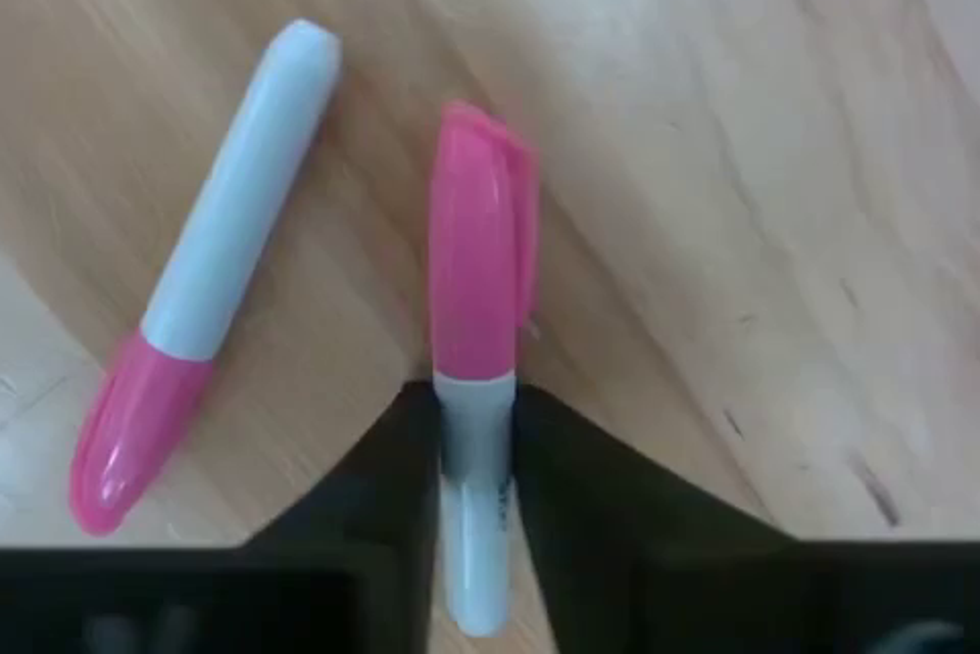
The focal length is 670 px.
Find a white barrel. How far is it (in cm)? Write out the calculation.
Location: (197, 297)
Opposite edges: (172, 353), (317, 27)
Span in the image = sqrt((317 - 172)^2 + (353 - 27)^2) = 357 px
Real span ≈ 4.5 cm
Depth = focal length * real span / span in the image = 670 * 4.5 / 357 = 8.4 cm
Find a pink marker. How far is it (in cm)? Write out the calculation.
Location: (143, 409)
Opposite edges: (86, 530), (319, 30)
Span in the image = sqrt((319 - 86)^2 + (530 - 30)^2) = 552 px
Real span ≈ 7.5 cm
Depth = focal length * real span / span in the image = 670 * 7.5 / 552 = 9.1 cm
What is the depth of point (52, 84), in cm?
8.5
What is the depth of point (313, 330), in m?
0.093
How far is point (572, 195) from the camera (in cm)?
8.7
